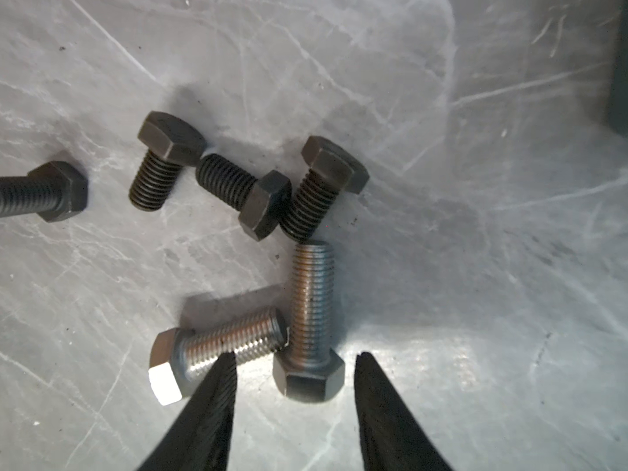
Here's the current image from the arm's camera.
If this photo were rotated 180 degrees, would the black bolt @ (50, 193) end up to the left or right of the silver bolt @ (186, 352)?
right
If a scanner moves across this frame right to left, which of the longer black screw @ (256, 196) or the black bolt @ (50, 193) gets scanned earlier?
the longer black screw
Could a small rightward step, from the camera's view, help line the gripper up with the silver bolt @ (186, 352)?
no
Measuring distance in pixels from the image's bottom edge, which of the longer black screw @ (256, 196) or the silver bolt @ (186, 352) is closer?
the silver bolt
